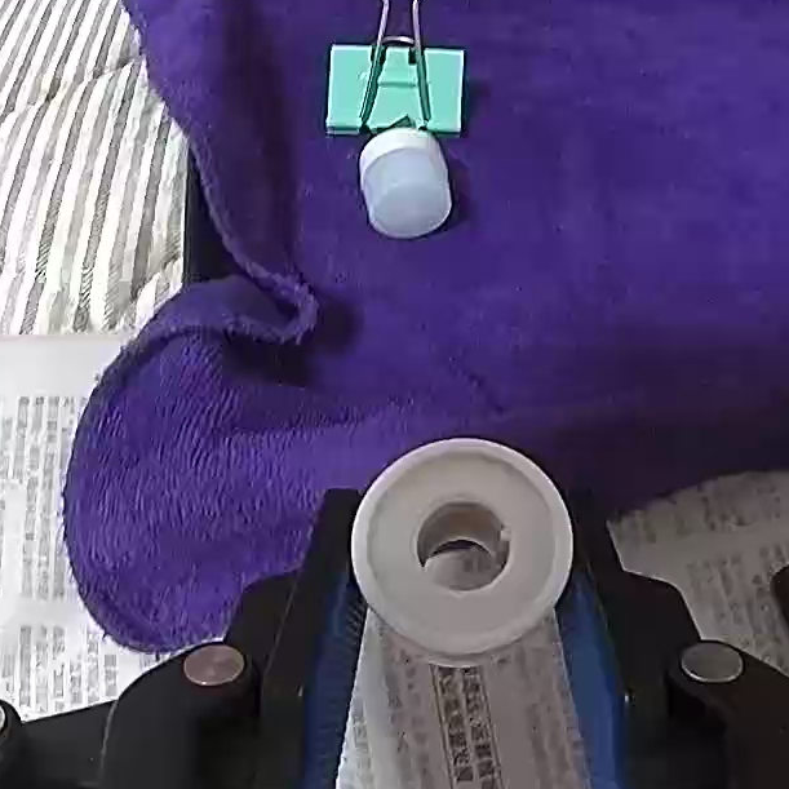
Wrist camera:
(1) Distance from the white tape roll at column 459, row 543 to the purple towel at column 696, row 262?
Solution: 14.1 cm.
(2) Out of the white tape roll at column 459, row 543 and the purple towel, which is closer in?
Solution: The white tape roll.
(3) Give your best guess for how wide the white tape roll at column 459, row 543 is.
Solution: 2.9 cm.
